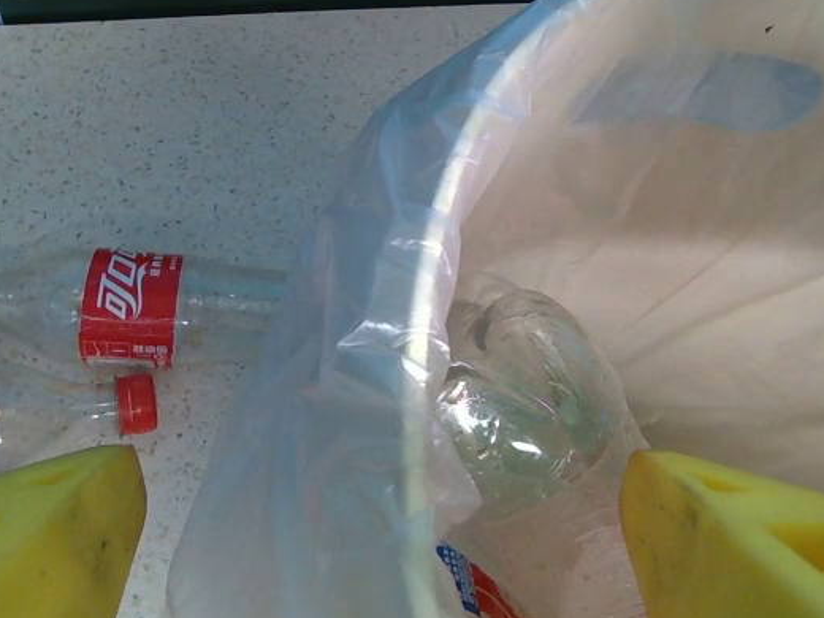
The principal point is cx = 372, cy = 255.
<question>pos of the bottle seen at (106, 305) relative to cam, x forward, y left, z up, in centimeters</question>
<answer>(30.6, 13.2, -2.5)</answer>
